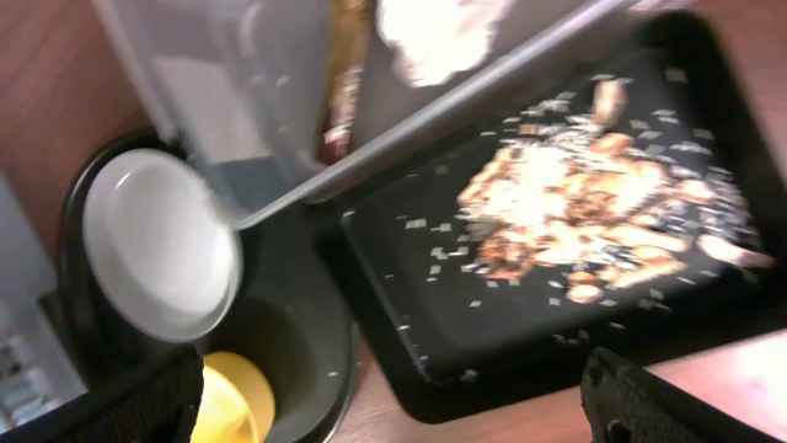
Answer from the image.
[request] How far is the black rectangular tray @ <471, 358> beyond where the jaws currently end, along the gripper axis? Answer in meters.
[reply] Roughly 0.175 meters ahead of the tips.
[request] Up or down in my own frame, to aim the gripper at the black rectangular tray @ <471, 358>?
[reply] It's down in the gripper's frame.
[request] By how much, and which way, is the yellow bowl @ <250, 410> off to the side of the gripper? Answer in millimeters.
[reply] Looks like 124 millimeters to the left.
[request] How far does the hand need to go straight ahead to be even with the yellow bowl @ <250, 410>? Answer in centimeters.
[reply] Close to 17.6 centimeters.
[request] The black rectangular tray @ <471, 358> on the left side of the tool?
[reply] No.
